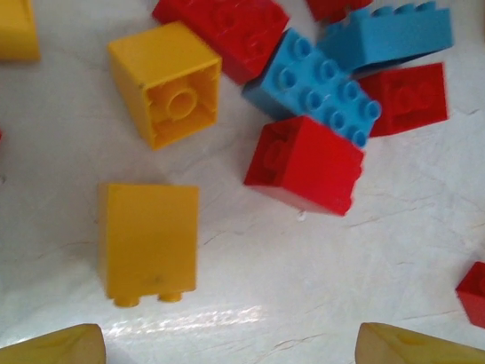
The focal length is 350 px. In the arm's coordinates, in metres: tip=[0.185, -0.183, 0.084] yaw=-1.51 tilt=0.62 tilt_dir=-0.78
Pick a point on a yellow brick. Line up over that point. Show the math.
Yellow brick: pixel (149, 241)
Going straight down, the gripper lands at: (176, 299)
Error right in the picture ≈ -0.012 m
Error up in the picture ≈ 0.024 m
Picture right, in the arm's axes = (cos(yaw), sin(yaw)) = (cos(-1.51), sin(-1.51)) = (0.061, -0.998)
Picture up, in the arm's axes = (-sin(yaw), cos(yaw)) = (0.998, 0.061)
Move = error right × picture right + error up × picture up = -0.012 × (0.061, -0.998) + 0.024 × (0.998, 0.061) = (0.023, 0.013) m
Goal = tip + move = (0.185, -0.183) + (0.023, 0.013) = (0.208, -0.170) m
Length of the move = √(0.023² + 0.013²) = 0.026 m
Lined up before moving (within 0.02 m)? 0.026 ≥ 0.02, so no
